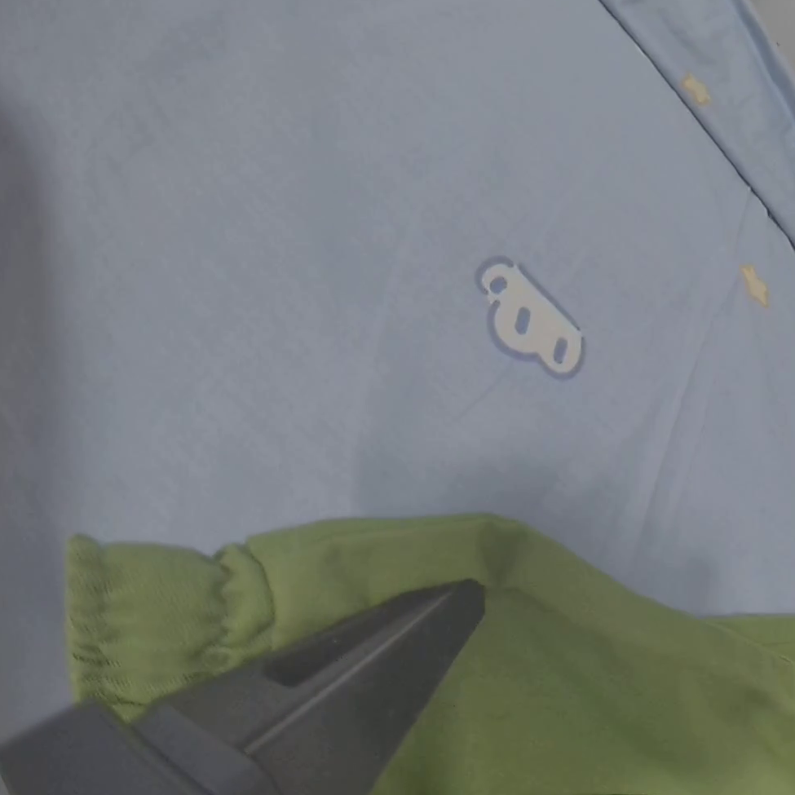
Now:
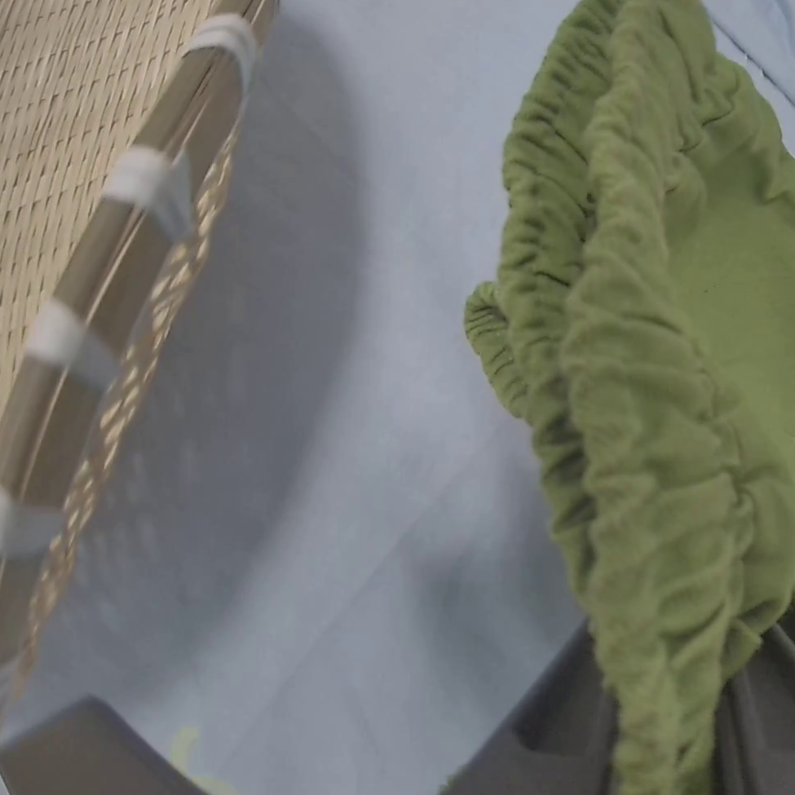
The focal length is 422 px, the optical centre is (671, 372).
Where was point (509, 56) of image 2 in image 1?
[328, 228]
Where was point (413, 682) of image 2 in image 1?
out of view
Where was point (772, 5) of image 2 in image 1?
[791, 126]
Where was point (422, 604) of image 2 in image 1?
out of view
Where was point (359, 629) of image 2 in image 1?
out of view
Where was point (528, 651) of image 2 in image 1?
out of view
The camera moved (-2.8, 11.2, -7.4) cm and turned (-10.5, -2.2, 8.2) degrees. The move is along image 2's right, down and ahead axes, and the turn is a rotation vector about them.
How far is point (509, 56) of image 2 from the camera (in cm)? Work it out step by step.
Match in image 1: (328, 228)
Lens distortion: too large to triangulate
Depth ≈ 17.5 cm
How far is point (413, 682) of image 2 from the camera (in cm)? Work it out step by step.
Match in image 1: out of view, so can't triangulate
Depth ≈ 9.5 cm
